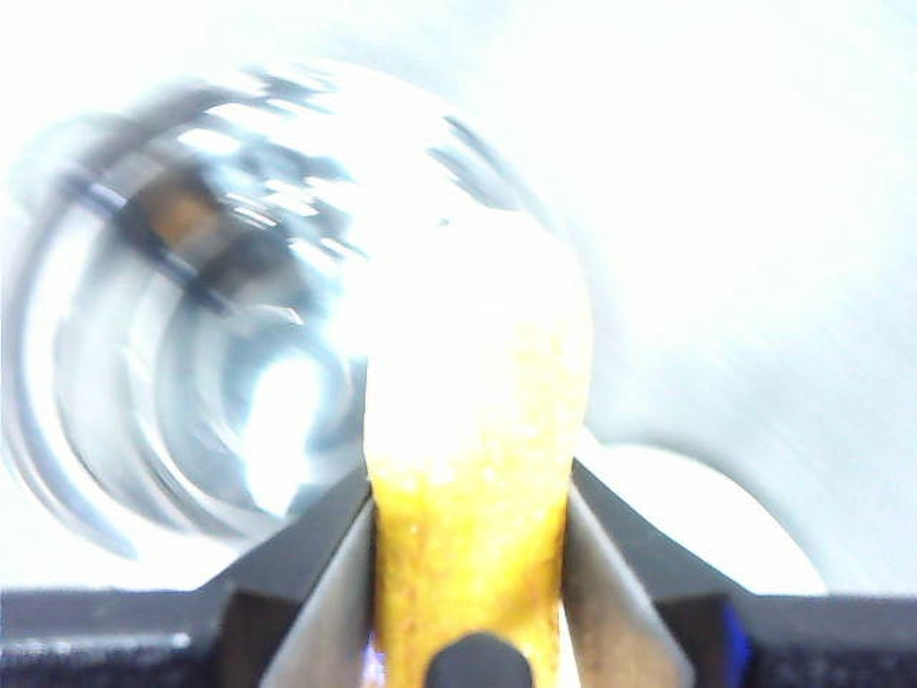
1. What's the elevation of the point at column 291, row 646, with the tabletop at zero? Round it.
33 cm
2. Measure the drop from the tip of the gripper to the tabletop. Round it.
26 cm
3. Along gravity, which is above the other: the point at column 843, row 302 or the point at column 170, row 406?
the point at column 170, row 406
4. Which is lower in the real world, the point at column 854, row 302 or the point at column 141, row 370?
the point at column 854, row 302
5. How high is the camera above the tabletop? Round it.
40 cm
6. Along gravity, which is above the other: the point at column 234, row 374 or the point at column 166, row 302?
the point at column 166, row 302
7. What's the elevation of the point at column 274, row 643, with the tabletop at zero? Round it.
33 cm
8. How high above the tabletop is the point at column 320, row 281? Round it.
4 cm
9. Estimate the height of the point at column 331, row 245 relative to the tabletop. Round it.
5 cm
